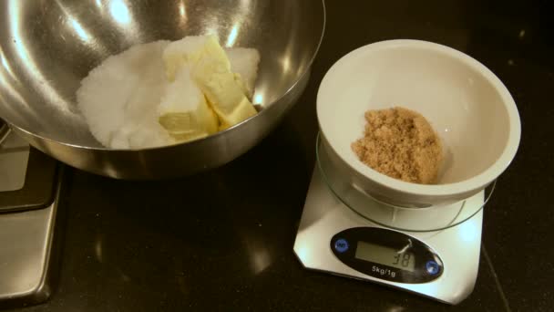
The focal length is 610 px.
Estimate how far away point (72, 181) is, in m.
0.617
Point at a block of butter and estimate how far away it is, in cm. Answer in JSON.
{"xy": [210, 77], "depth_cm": 55.6}
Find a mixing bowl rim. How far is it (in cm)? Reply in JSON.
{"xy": [446, 187], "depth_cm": 49.0}
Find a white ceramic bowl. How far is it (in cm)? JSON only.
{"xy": [430, 95], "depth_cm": 60.5}
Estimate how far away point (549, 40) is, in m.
0.740
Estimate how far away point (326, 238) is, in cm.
55.9
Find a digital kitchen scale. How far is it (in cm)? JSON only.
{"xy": [389, 238], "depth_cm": 55.4}
